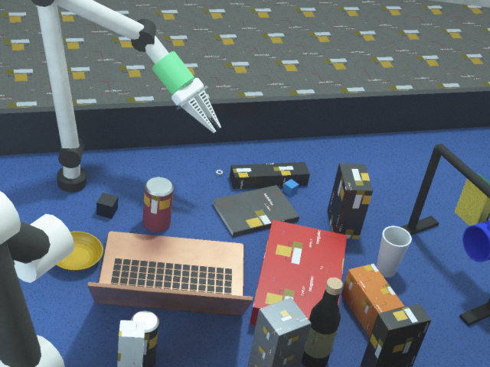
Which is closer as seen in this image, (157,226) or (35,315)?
(35,315)

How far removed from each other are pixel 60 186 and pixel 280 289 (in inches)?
24.19

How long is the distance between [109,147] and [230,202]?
368 millimetres

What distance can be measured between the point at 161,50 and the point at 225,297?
2.068ft

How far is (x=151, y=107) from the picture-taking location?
7.012 ft

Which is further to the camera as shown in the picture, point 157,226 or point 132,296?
point 157,226

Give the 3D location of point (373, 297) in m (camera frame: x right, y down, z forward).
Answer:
(0.273, 0.242, 1.793)

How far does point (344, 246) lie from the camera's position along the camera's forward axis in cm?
193.8

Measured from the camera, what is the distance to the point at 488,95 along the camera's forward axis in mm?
2402

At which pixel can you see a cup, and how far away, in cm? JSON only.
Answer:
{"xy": [392, 250], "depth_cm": 189.2}

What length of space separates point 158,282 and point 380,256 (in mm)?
511

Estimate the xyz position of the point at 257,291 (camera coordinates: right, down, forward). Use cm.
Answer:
(2.7, 23.1, 179.8)

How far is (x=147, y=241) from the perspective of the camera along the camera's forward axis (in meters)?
1.934

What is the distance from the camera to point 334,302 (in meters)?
1.617

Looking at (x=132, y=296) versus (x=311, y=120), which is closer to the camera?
(x=132, y=296)

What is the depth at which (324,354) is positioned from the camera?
169.9cm

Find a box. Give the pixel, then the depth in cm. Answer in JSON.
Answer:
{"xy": [349, 199], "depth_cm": 195.9}

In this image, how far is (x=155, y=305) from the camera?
1.764m

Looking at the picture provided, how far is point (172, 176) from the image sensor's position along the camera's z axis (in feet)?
7.021
